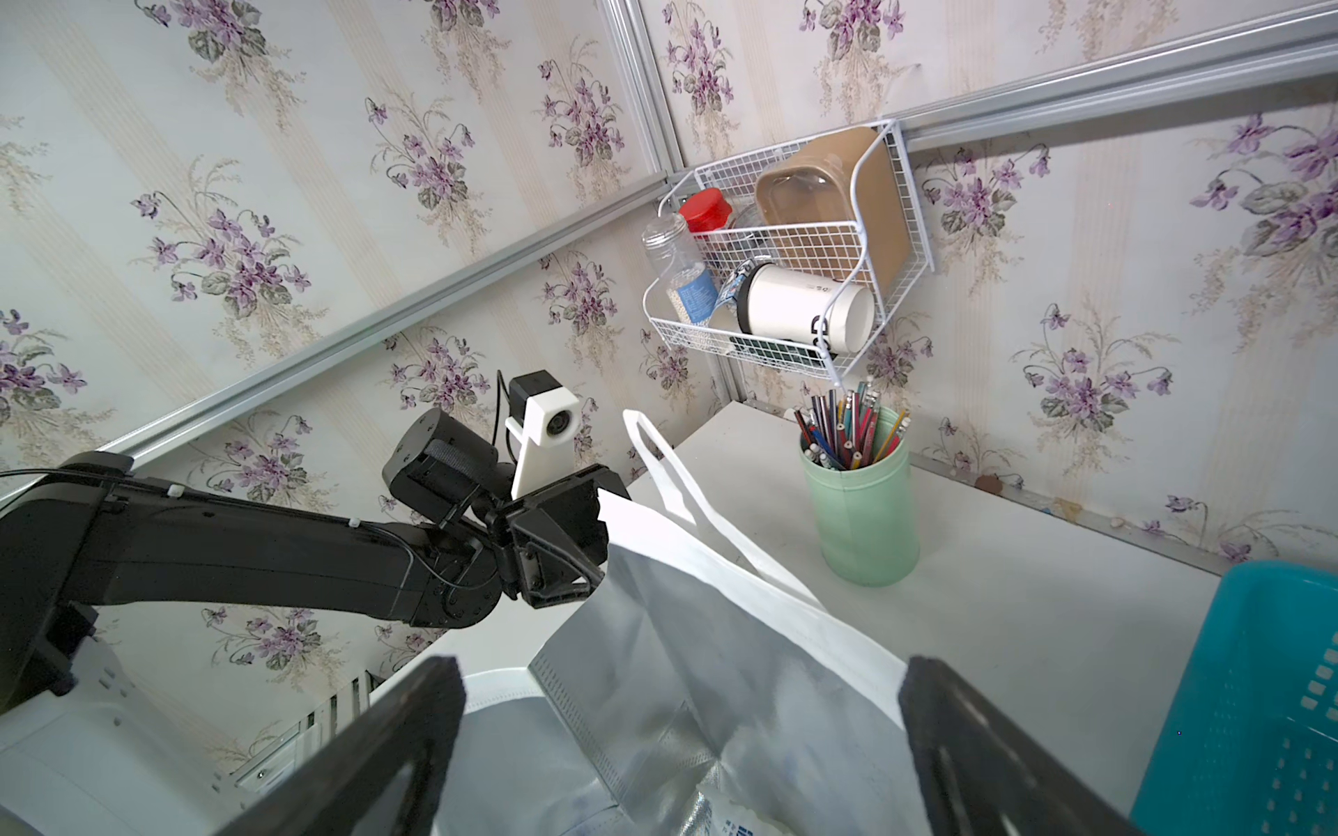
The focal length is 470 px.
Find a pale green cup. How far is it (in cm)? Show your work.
Pixel: (861, 500)
Edge pixels: (817, 524), (913, 508)
Size in pixels = √((913 − 817)² + (524 − 508)²) = 97 px
True size ≈ 9.4 cm
Depth = focal length × true size ÷ size in pixels = 470 × 9.4 ÷ 97 = 45.5 cm
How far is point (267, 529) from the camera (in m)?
0.29
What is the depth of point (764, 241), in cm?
52.9
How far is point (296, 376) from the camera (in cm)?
52.9
